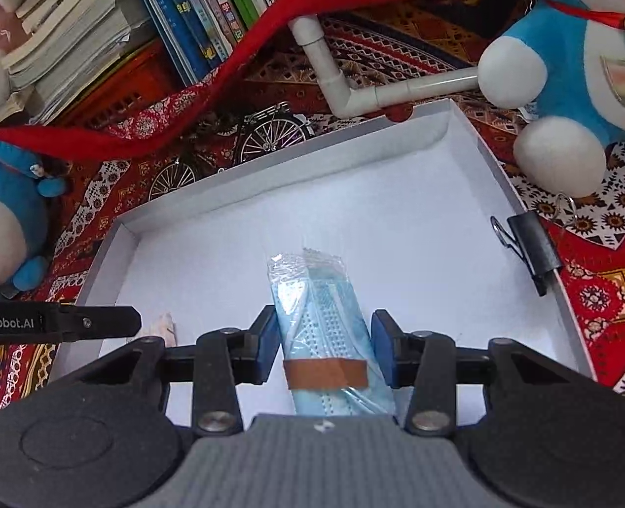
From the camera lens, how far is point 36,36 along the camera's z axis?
9.94 inches

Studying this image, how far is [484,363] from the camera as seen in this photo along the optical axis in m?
0.084

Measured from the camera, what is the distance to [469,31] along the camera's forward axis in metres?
0.253

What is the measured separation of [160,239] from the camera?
30.3 centimetres

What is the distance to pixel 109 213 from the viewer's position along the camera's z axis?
1.278ft

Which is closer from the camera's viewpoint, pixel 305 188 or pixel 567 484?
pixel 567 484

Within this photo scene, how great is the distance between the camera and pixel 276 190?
0.915 feet

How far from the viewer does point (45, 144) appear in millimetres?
308

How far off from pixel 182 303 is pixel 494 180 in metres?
0.211

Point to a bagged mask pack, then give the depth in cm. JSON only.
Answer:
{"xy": [325, 322], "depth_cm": 12.9}

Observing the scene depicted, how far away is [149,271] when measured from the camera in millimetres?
282

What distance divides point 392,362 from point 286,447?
0.165 ft

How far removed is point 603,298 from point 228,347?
0.162 meters

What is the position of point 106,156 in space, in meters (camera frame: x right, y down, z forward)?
(-0.212, -0.096, 0.325)

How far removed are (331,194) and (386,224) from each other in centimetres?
5.3

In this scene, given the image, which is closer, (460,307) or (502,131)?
(460,307)

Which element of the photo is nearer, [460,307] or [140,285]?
[460,307]

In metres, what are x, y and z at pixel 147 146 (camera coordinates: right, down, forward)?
(-0.162, -0.102, 0.321)
